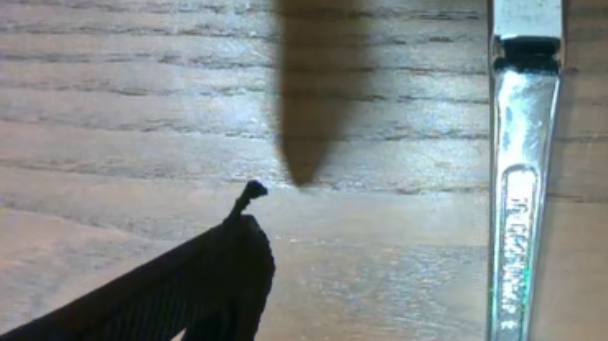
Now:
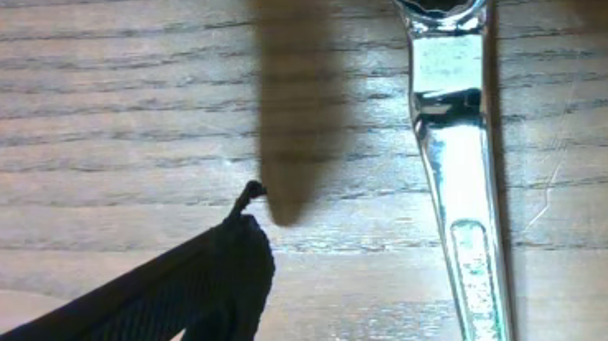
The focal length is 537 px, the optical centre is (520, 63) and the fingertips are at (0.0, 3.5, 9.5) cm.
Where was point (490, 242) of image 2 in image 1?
[538, 190]
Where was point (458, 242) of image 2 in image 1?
[507, 189]
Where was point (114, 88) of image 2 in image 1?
[169, 9]
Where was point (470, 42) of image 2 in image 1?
out of view
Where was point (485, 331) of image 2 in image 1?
[513, 279]
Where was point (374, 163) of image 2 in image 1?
[424, 106]
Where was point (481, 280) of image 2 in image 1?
[521, 229]
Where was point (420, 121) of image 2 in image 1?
[498, 65]
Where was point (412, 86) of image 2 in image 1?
[492, 29]
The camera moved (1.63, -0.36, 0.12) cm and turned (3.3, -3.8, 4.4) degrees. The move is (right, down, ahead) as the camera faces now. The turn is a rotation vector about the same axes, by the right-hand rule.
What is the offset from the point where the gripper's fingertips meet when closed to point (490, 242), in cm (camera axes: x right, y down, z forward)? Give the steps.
In image 1: (538, 190)
Lens distortion: small
With the camera's turn undone = (538, 190) rotated by (-3.3, 3.8, -4.4) degrees = (585, 221)
Disparity in x = 585 - 490 = 95 px
Pixels from centre = 585 - 520 = 65 px
Depth = (focal length * move right - pixels from centre * move ahead) / disparity = (537 * 1.63 - 65 * 0.12) / 95 = (875.31 - 7.8) / 95 = 867.51 / 95 = 9.1 cm
Right of the camera = (x - centre x) * depth / focal length = (490 - 520) * 9.1 / 537 = -0.5 cm
Down from the camera = (y - centre y) * depth / focal length = (242 - 63) * 9.1 / 537 = 3.0 cm
From the fingertips = (right, down, depth) - fingertips = (-0.5, 3.0, 9.1) - (0.0, 3.5, 9.5) = (-0.5, -0.5, -0.4) cm
Between the fingers? yes
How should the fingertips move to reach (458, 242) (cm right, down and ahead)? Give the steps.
In image 1: (507, 189)
Lens distortion: small
With the camera's turn undone = (507, 189) rotated by (-3.3, 3.8, -4.4) degrees = (554, 222)
Disparity in x = 554 - 458 = 96 px
Pixels from centre = 554 - 520 = 34 px
Depth = (focal length * move right - pixels from centre * move ahead) / disparity = (537 * 1.63 - 34 * 0.12) / 96 = (875.31 - 4.08) / 96 = 871.23 / 96 = 9.1 cm
Right of the camera = (x - centre x) * depth / focal length = (458 - 520) * 9.1 / 537 = -1.1 cm
Down from the camera = (y - centre y) * depth / focal length = (242 - 63) * 9.1 / 537 = 3.0 cm
From the fingertips = (right, down, depth) - fingertips = (-1.1, 3.0, 9.1) - (0.0, 3.5, 9.5) = (-1.1, -0.5, -0.4) cm
Between the fingers? yes
